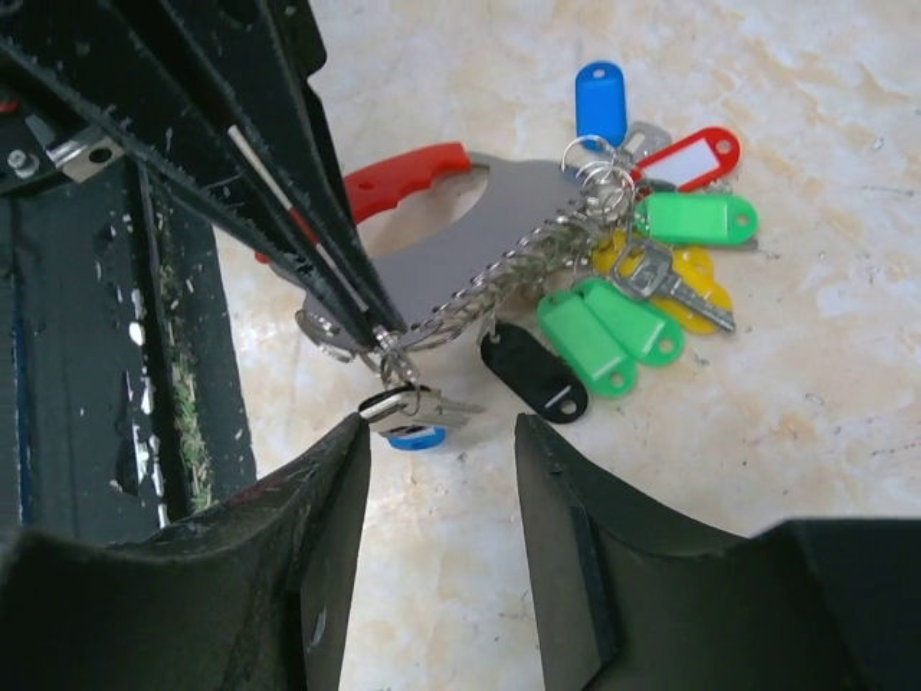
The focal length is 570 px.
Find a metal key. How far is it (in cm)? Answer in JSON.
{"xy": [397, 411], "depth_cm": 15.5}
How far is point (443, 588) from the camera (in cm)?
21.2
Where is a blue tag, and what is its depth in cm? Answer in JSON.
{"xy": [599, 79], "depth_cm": 25.0}
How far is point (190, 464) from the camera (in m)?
0.258
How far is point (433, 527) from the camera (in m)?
0.219
